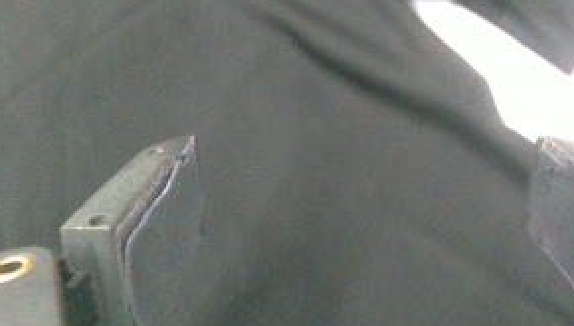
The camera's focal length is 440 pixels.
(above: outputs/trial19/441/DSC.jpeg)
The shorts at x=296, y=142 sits 16.3 cm from the camera.
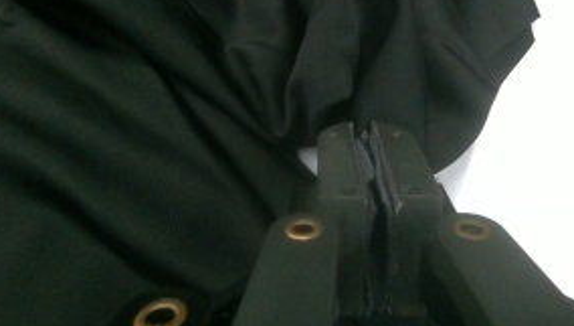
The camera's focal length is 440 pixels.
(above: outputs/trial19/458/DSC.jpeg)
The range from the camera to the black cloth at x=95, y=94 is 11.9 cm.
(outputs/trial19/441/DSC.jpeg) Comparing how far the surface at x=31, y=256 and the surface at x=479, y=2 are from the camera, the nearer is the surface at x=31, y=256.
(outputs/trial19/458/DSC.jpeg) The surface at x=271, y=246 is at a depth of 6.9 cm.
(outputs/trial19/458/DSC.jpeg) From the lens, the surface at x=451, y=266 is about 6.4 cm away.
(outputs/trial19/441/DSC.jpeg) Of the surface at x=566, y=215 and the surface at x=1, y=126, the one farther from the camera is the surface at x=1, y=126.
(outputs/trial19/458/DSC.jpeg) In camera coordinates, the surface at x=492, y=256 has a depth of 6.4 cm.
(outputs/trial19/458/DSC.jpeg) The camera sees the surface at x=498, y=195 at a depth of 14.5 cm.
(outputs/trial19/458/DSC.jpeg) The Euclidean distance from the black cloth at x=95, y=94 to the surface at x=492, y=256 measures 10.3 cm.
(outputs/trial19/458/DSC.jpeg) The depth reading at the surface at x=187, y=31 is 14.5 cm.
